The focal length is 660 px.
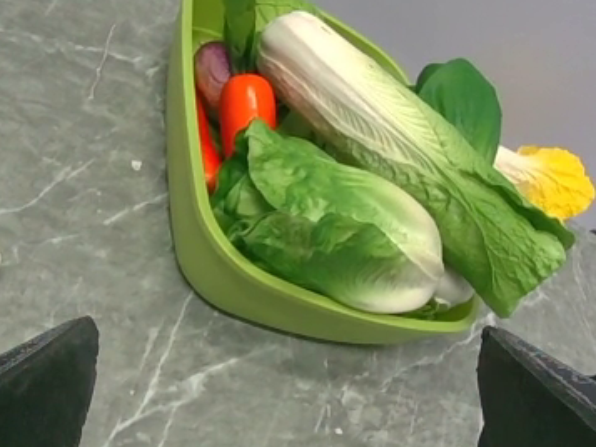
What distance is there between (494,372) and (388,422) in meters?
0.411

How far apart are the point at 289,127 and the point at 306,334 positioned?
0.169 metres

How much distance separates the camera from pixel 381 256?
1.363 ft

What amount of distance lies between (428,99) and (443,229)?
15.1cm

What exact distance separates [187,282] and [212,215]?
8.2 cm

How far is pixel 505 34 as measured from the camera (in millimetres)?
777

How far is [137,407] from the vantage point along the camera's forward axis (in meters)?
0.402

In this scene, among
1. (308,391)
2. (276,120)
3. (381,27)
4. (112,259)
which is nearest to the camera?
(112,259)

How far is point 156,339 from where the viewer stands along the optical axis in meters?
0.438

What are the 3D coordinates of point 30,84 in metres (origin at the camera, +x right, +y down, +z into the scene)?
(-0.201, -0.104, 0.501)

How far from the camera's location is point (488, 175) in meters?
0.482

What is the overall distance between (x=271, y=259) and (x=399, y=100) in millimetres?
173

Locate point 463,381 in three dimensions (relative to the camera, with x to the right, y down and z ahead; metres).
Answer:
(0.157, 0.150, 0.609)

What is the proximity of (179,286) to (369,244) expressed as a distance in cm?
15.2

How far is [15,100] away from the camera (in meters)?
0.484

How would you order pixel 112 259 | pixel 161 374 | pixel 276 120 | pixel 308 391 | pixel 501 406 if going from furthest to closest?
pixel 276 120
pixel 308 391
pixel 112 259
pixel 161 374
pixel 501 406

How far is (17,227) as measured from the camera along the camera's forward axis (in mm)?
425

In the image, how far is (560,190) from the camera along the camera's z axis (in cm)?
78.6

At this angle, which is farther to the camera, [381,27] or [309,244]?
[381,27]

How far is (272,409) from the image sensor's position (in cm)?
46.2

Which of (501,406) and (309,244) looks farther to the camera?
(309,244)

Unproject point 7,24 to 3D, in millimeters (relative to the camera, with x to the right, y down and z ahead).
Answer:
(-226, -155, 522)
